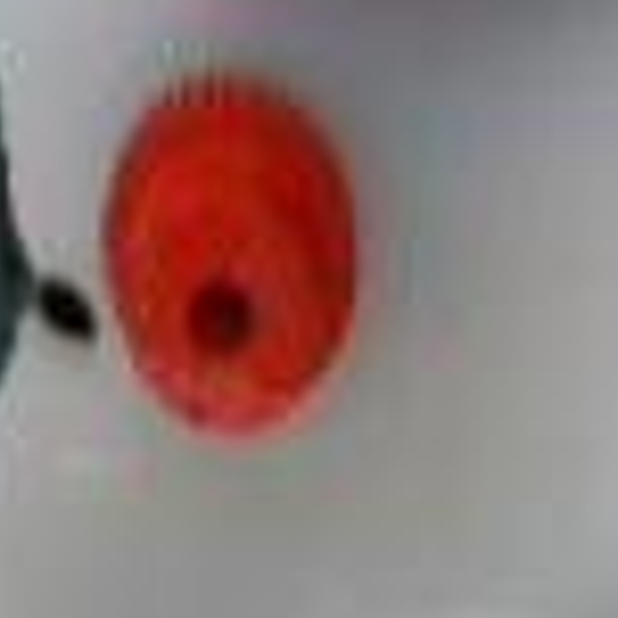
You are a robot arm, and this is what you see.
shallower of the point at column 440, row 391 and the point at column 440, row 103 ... The point at column 440, row 103.
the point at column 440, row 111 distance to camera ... 23.3 cm.
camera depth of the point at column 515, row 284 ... 25.3 cm.
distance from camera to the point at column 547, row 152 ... 23.5 cm.
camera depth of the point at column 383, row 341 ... 26.1 cm.
